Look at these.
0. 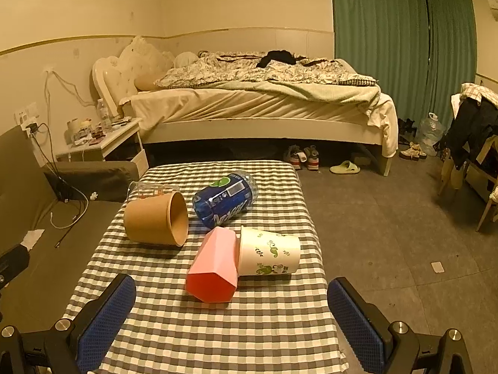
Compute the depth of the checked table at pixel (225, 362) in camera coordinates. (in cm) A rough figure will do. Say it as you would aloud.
Twenty-two centimetres
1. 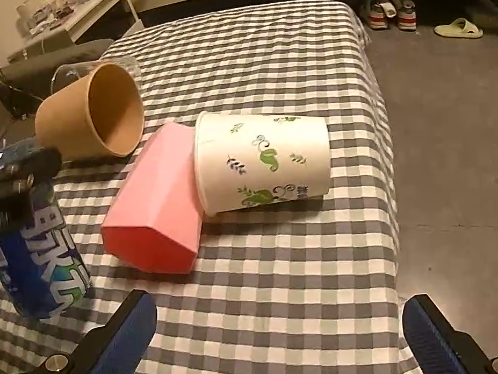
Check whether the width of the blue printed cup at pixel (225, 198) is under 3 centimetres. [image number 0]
No
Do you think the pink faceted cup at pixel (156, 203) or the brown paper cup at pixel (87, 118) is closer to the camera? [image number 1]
The pink faceted cup
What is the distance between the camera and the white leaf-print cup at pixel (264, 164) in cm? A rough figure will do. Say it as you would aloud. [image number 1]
Nineteen centimetres
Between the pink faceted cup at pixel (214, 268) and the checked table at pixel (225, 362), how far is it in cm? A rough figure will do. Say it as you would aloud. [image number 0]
Twelve centimetres
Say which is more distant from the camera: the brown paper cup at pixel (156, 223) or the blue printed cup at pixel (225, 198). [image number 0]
The blue printed cup
